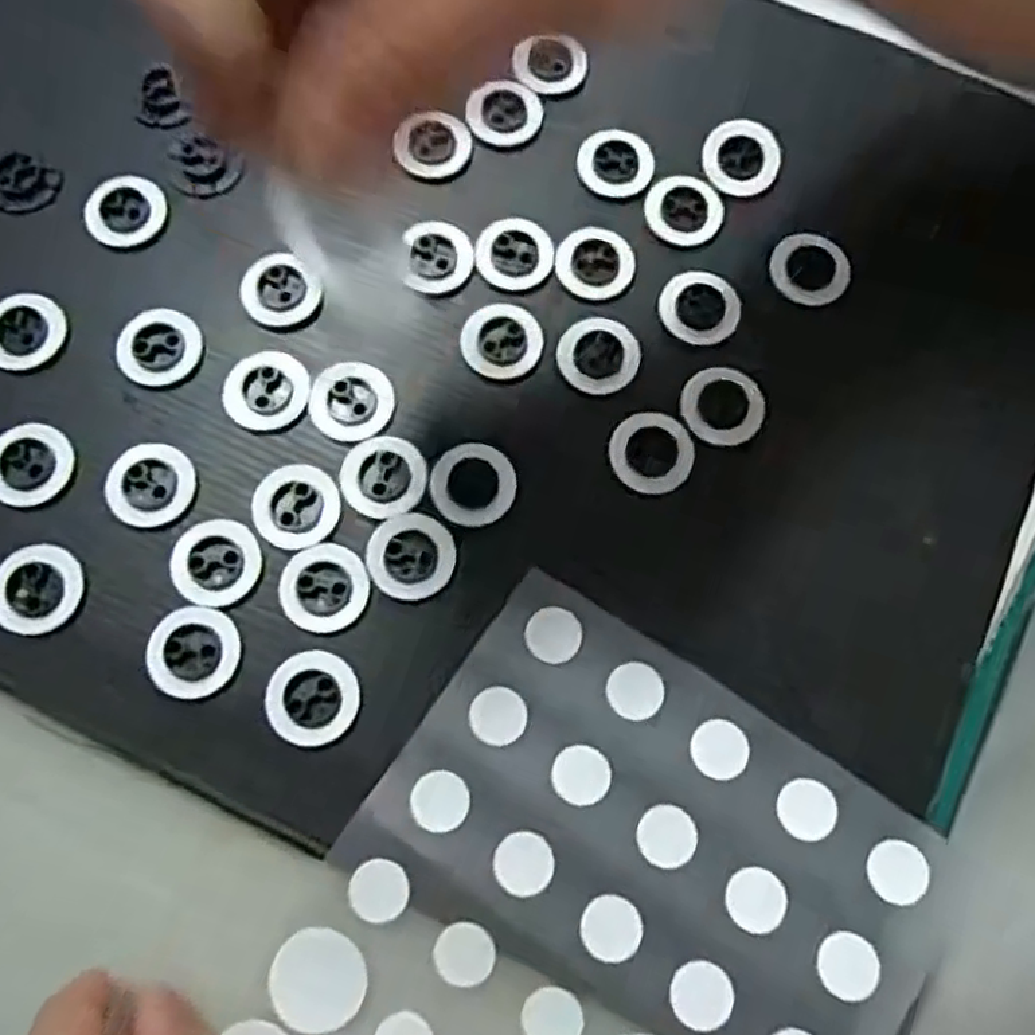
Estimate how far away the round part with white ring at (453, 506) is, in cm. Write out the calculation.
Edges: (429, 485), (517, 485)
Real span ≈ 2.9 cm
Span in pixels = 517 - 429 = 88 px
Focal length ≈ 880 px
Depth = focal length · real span / span in pixels = 880 · 2.9 / 88 = 29.0 cm
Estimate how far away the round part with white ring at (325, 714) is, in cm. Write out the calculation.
Edges: (312, 650), (312, 749)
Real span ≈ 3.1 cm
Span in pixels = 749 - 650 = 99 px
Depth = focal length · real span / span in pixels = 880 · 3.1 / 99 = 27.6 cm
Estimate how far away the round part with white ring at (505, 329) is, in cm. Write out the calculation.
Edges: (459, 342), (544, 342)
Real span ≈ 3.0 cm
Span in pixels = 544 - 459 = 85 px
Depth = focal length · real span / span in pixels = 880 · 3.0 / 85 = 31.1 cm
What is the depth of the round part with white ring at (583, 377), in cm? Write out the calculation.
Edges: (555, 356), (641, 356)
Real span ≈ 3.0 cm
Span in pixels = 641 - 555 = 86 px
Depth = focal length · real span / span in pixels = 880 · 3.0 / 86 = 30.7 cm
